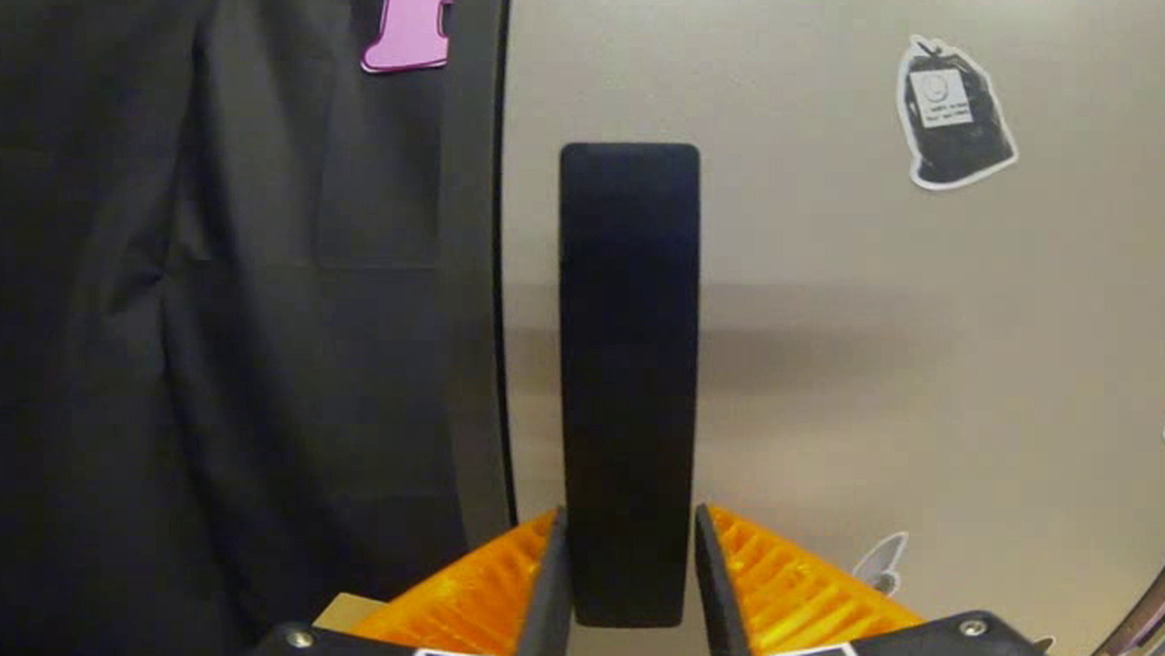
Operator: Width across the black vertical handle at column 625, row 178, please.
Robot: approximately 2.6 centimeters
